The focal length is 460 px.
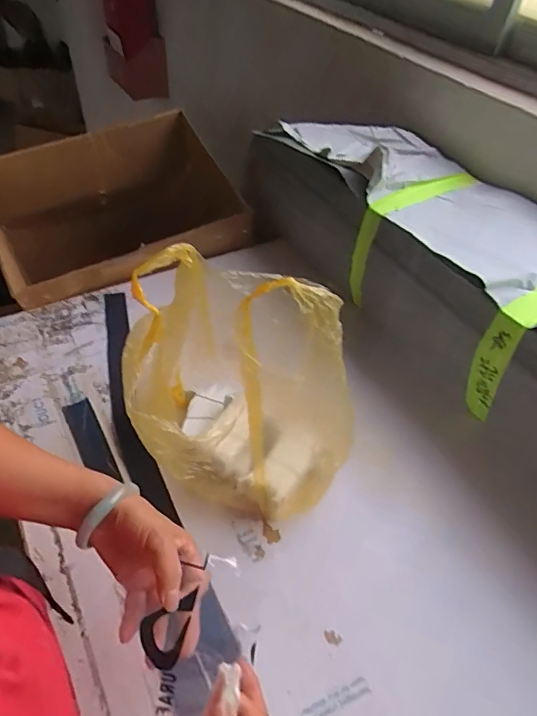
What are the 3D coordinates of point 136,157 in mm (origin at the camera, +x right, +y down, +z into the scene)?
(-294, -448, 1029)

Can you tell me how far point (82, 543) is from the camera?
416 millimetres

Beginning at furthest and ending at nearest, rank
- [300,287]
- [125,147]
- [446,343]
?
1. [125,147]
2. [446,343]
3. [300,287]

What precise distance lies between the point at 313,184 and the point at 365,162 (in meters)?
0.118

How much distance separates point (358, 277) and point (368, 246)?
0.186 ft

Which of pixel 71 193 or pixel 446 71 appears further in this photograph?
pixel 71 193

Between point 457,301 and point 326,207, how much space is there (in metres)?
0.314

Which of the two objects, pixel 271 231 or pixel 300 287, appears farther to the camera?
pixel 271 231

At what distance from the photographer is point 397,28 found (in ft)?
3.086

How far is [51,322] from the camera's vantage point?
0.793 metres

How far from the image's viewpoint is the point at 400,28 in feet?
3.056

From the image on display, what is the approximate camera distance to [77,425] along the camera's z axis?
0.664 m

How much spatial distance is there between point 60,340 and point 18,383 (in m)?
0.101

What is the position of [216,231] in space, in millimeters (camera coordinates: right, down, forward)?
(-107, -259, 947)

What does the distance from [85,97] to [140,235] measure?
1316 millimetres

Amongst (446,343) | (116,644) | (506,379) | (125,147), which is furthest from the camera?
(125,147)

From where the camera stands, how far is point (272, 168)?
2.943 feet

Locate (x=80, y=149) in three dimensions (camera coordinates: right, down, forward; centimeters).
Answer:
(-42.2, -46.9, 103.6)

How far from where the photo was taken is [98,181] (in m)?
1.056

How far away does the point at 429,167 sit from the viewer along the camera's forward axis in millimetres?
831

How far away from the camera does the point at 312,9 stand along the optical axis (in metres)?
1.102

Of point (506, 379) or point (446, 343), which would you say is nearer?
point (506, 379)

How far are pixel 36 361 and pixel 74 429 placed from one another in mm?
151
